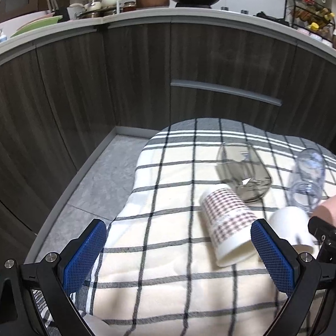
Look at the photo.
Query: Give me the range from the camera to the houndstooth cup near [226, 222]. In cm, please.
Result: 18.2cm
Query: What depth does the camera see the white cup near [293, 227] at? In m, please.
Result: 0.165m
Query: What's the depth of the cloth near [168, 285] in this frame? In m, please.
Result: 0.181m
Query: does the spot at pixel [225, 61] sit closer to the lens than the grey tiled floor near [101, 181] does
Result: yes
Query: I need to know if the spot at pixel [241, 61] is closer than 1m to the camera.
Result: yes
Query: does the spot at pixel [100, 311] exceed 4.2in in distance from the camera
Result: yes
